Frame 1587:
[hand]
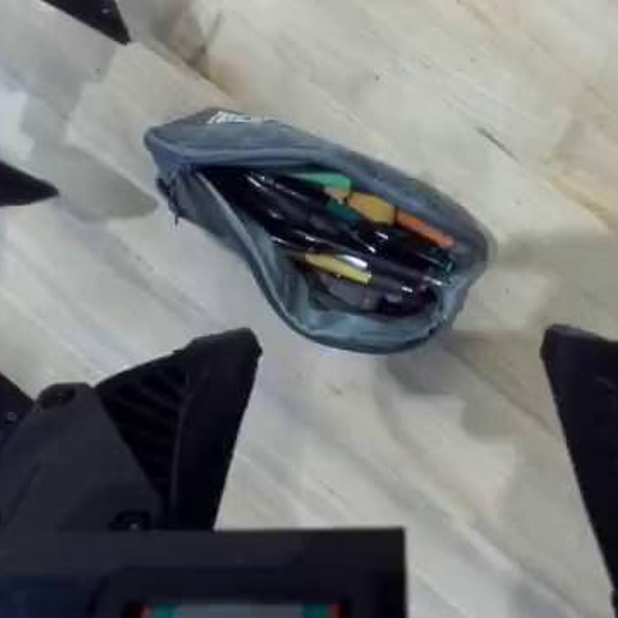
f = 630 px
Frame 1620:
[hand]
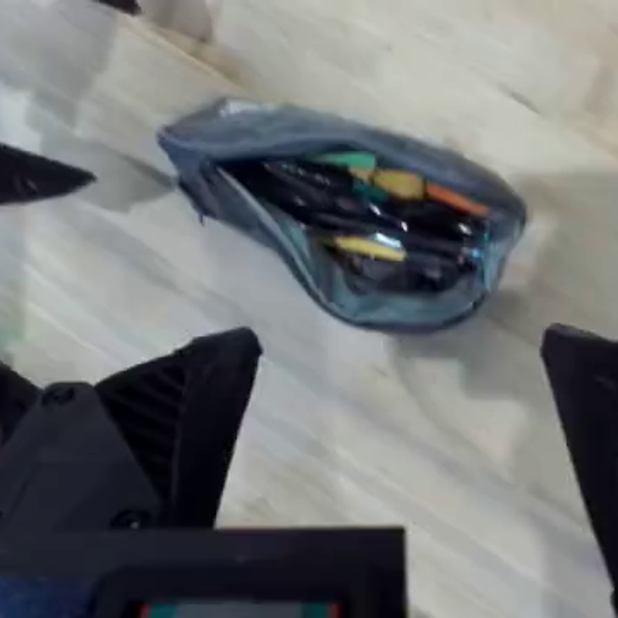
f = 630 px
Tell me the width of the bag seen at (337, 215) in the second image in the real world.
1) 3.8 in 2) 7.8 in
1)

